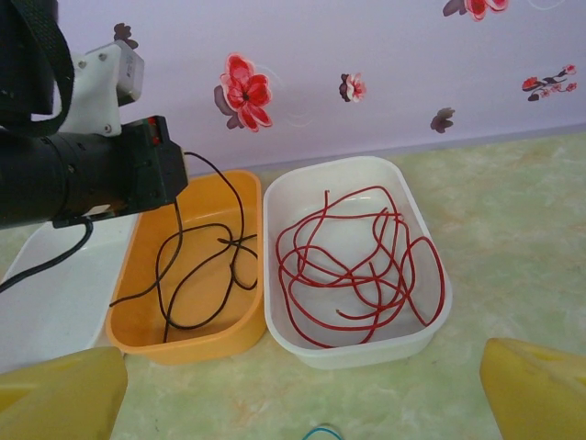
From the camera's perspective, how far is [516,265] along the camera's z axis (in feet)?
1.209

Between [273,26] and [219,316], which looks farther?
[273,26]

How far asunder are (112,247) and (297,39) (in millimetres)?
391

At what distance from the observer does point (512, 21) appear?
1.411 feet

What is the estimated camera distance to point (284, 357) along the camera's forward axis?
1.174 ft

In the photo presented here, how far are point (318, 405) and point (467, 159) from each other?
0.376m

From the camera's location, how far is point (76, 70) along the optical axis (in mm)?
245

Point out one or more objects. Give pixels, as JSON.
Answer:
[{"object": "red cable", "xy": [353, 266]}]

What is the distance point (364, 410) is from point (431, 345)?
8.6 centimetres

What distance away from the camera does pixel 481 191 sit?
1.467 ft

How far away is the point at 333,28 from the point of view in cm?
45.3

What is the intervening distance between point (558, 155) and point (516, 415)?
499mm

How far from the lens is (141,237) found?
44.5 centimetres

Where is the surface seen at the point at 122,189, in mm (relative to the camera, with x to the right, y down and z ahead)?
(-118, -21, 247)

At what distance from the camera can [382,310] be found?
36.3 cm

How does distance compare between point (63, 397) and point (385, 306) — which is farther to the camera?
point (385, 306)

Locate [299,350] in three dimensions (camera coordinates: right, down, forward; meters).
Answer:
(0.006, 0.107, 0.291)

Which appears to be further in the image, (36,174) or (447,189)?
(447,189)
